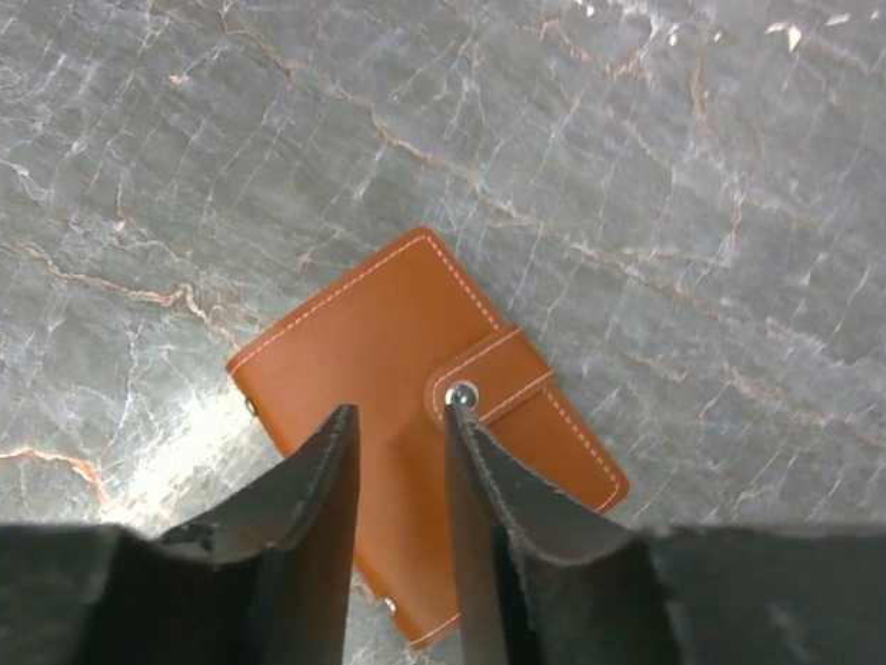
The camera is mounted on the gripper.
Q1. In the approach direction, what's the distance between the fingertips and the brown leather bifold card holder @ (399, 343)?
A1. Looks like 3.7 cm.

